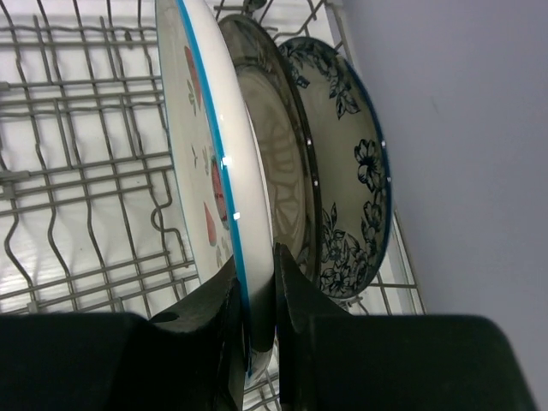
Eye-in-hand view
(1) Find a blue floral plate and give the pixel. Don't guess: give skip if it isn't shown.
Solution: (355, 163)
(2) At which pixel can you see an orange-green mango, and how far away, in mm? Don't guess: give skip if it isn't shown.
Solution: skip
